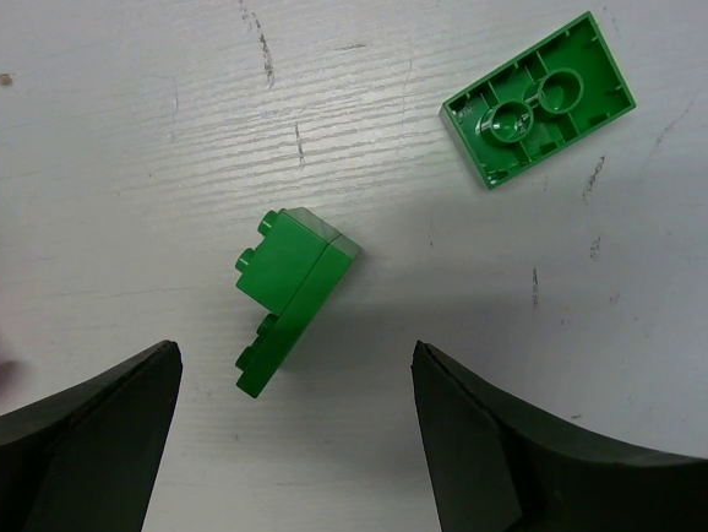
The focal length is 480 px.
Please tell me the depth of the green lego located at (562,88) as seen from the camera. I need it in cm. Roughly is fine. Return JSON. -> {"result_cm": 15}
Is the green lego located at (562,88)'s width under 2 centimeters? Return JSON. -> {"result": false}
